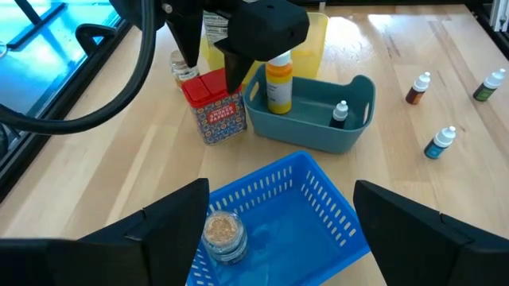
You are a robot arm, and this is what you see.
the blue basket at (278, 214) ahead of fingertips along the tool axis:
14.6 centimeters
the small jar in-plane fingertip correction:
4.0 centimeters left and 9.2 centimeters down
Fingers up or down in cam image for the blue basket:
down
the dropper bottle at (339, 114) L-R distance from jaws:
9.4 centimeters right
fingers to the small jar forward along the approach axis:
8.5 centimeters
required vertical end effector shift to the yellow bottle at (278, 79), wrist frame:
2.2 centimeters up
TCP to the yellow bottle at (278, 79) along tool axis:
23.9 centimeters
